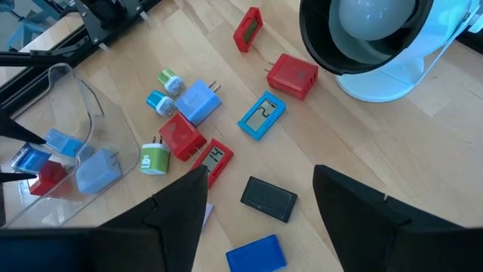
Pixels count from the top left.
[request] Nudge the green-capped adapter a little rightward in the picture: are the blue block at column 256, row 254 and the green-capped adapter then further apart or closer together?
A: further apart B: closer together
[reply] B
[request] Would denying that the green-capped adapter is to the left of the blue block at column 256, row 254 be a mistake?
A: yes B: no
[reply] A
